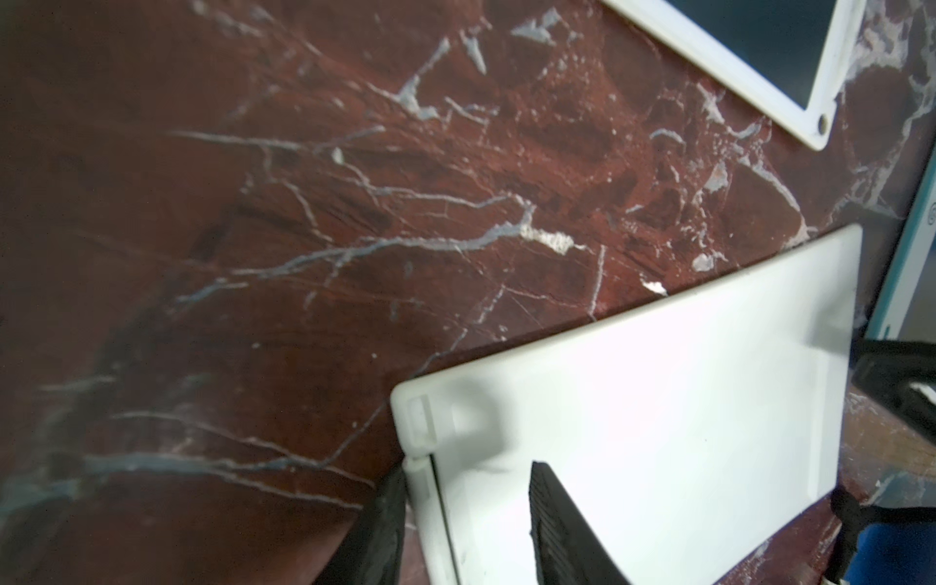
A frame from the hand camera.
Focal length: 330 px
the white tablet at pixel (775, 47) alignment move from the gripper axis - right by 0.119 m, up by 0.110 m
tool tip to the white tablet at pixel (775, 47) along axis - 0.089 m
